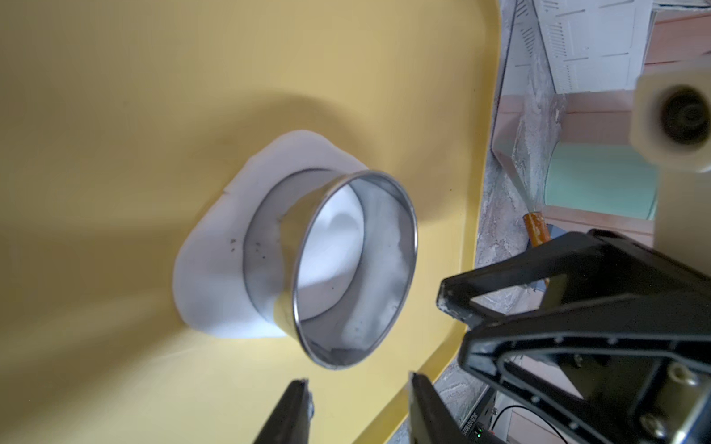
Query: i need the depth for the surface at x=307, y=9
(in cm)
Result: ~11.0 cm
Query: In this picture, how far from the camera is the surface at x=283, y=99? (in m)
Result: ~0.111 m
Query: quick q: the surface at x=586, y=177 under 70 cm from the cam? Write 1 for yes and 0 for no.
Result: 1
